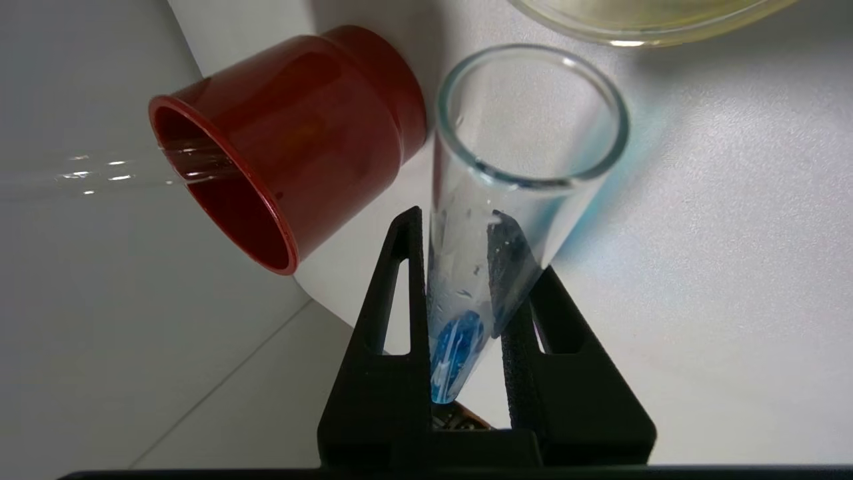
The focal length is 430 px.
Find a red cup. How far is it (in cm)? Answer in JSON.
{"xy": [309, 112], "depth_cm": 15.8}
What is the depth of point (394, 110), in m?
0.181
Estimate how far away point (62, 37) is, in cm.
26.1
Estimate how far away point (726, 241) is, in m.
0.146
